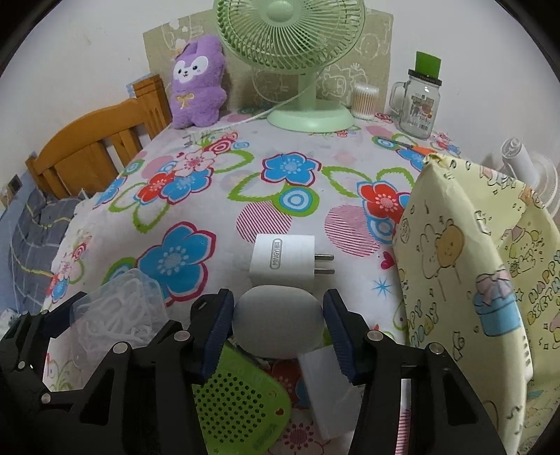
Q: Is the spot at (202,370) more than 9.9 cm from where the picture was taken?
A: no
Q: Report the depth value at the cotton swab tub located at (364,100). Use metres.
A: 0.351 m, roughly.
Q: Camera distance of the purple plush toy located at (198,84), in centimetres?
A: It's roughly 32.6 cm from the lens.
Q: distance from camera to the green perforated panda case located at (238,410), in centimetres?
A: It's about 10.0 cm away.
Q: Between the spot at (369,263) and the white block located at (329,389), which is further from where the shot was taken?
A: Probably the spot at (369,263).
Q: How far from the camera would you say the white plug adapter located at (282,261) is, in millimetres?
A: It's about 150 mm away.
